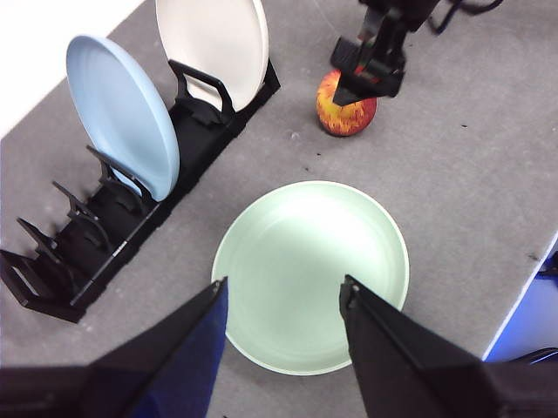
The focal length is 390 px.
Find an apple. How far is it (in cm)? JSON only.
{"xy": [342, 121], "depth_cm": 44.8}
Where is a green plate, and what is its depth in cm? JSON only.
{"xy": [288, 252], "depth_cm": 43.3}
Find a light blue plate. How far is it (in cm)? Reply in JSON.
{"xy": [120, 108], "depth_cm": 48.3}
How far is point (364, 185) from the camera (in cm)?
44.8
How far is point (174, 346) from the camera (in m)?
0.086
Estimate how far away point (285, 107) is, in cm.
53.5
